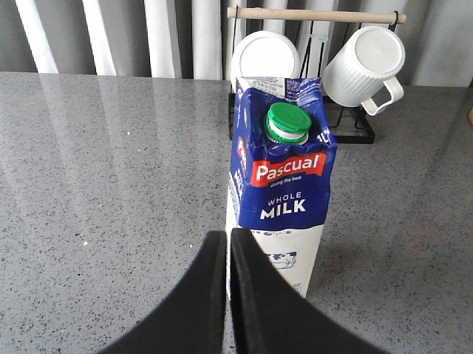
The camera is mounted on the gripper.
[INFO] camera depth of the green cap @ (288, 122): 23.9 centimeters
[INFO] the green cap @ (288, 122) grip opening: 2.9 centimeters
